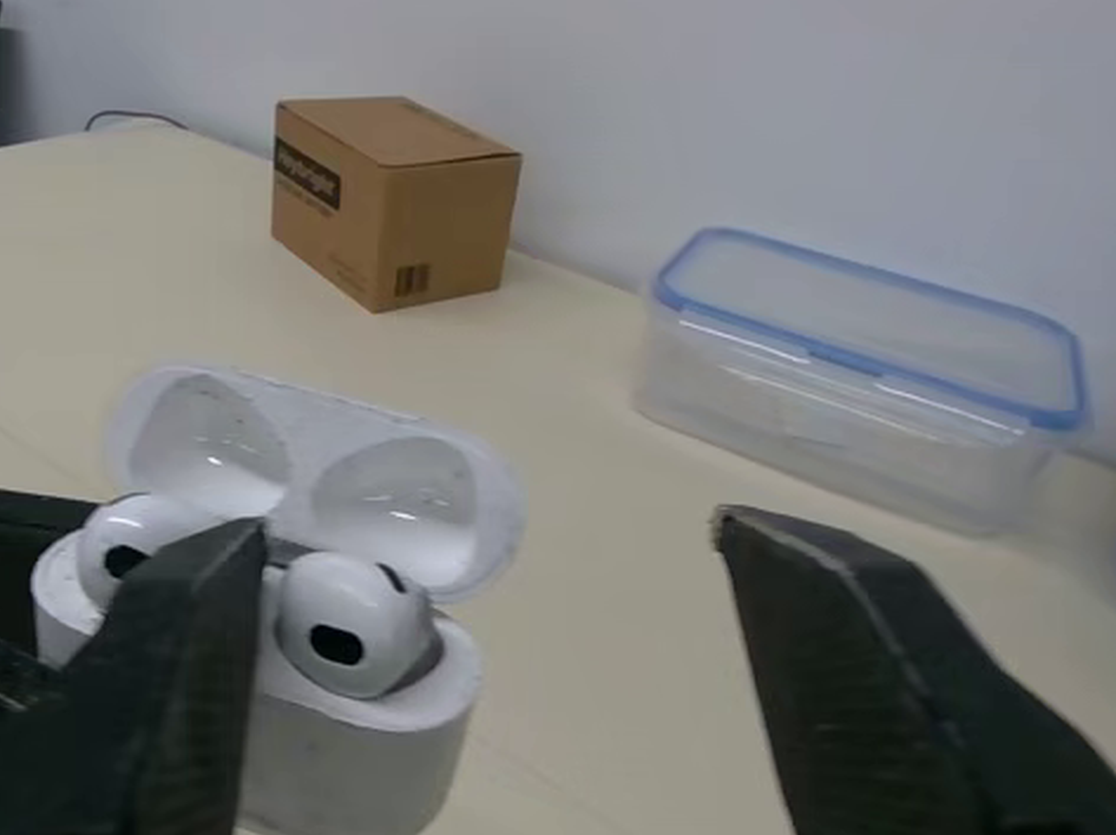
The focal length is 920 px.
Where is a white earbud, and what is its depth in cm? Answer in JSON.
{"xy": [355, 623], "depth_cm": 9.3}
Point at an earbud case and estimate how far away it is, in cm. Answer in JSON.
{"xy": [350, 777], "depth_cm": 9.7}
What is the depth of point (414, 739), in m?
0.095
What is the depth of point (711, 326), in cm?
46.0
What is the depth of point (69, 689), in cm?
6.6
